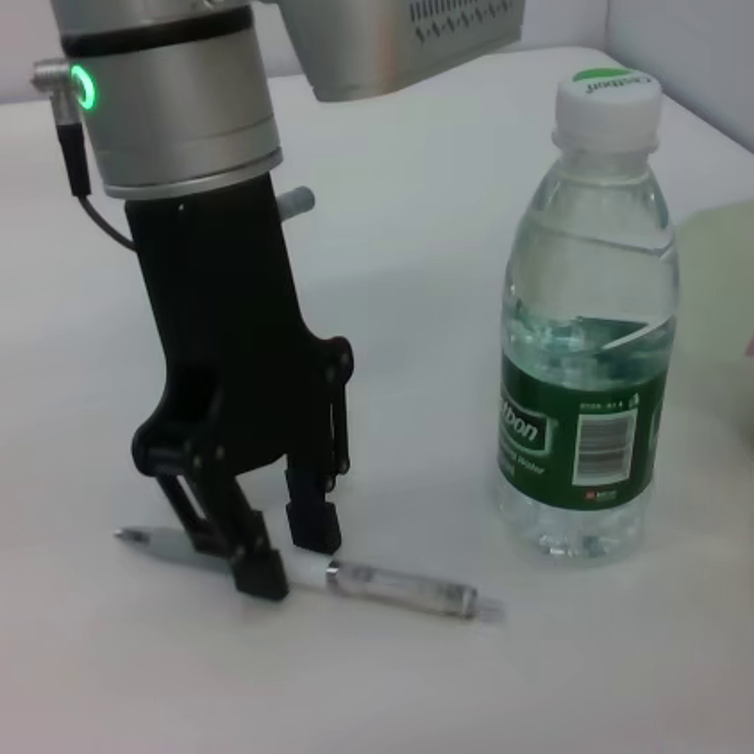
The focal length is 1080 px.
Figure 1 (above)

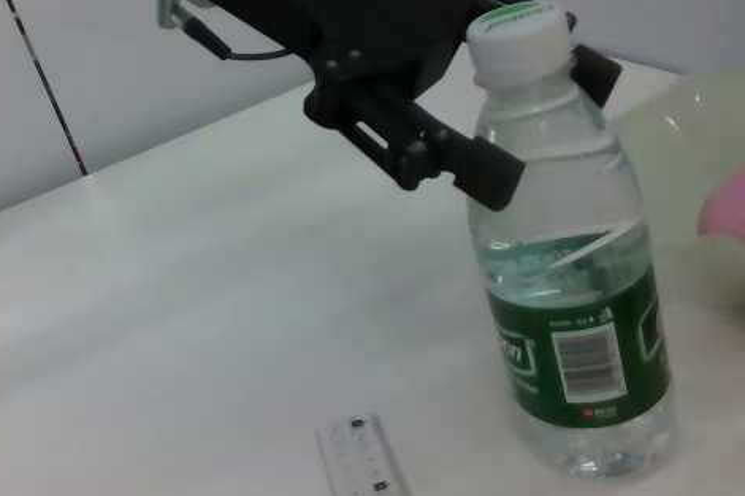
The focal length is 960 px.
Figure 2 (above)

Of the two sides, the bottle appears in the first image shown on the right.
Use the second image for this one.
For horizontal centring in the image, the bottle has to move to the left.
